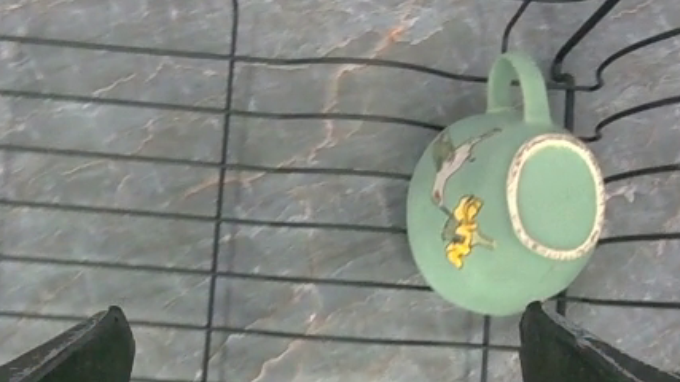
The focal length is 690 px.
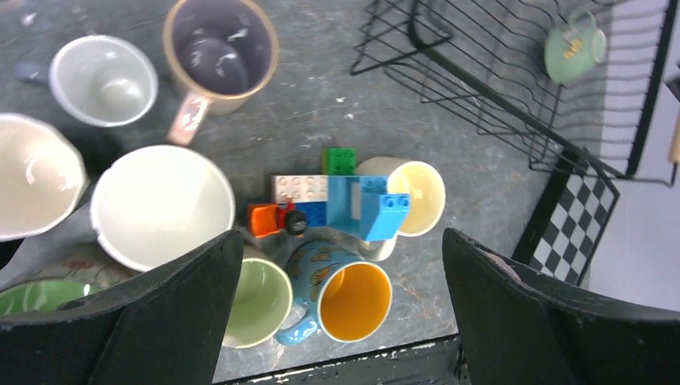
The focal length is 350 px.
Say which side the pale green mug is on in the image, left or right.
right
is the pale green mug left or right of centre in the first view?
right
